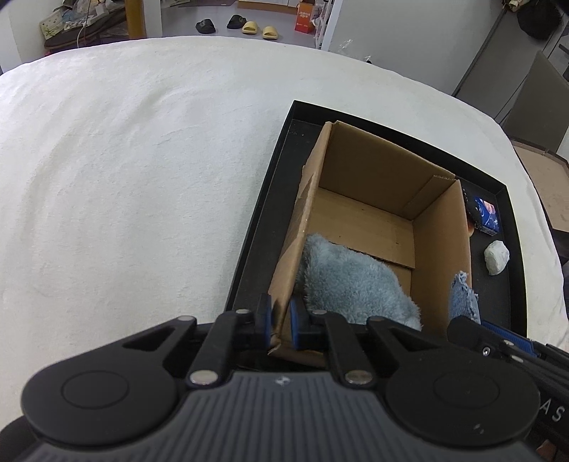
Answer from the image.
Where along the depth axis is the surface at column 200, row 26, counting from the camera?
52.9 inches.
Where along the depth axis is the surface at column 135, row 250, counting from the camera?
9.5 inches.
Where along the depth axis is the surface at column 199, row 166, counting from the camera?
11.9 inches.
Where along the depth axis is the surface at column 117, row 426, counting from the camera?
1.4 inches.
